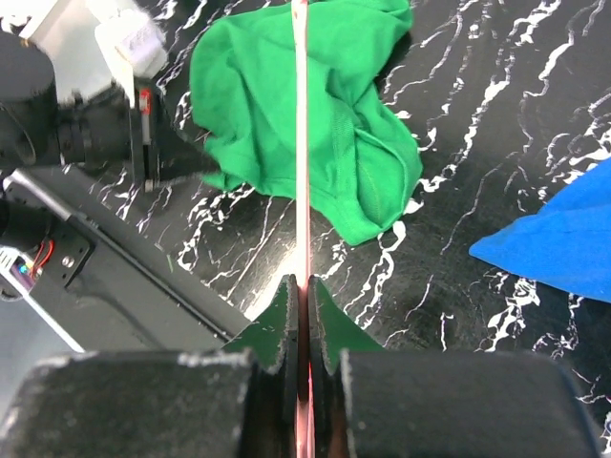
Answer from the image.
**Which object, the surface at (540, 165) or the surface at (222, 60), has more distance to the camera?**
Farther: the surface at (222, 60)

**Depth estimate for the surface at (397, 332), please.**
Estimated at 14.8 inches.

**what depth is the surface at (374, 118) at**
It's about 16.6 inches away.

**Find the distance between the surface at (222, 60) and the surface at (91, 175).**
My estimate is 10.0 inches.

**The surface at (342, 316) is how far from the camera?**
3.8 inches.

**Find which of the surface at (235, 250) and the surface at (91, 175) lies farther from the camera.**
The surface at (91, 175), I'd say.

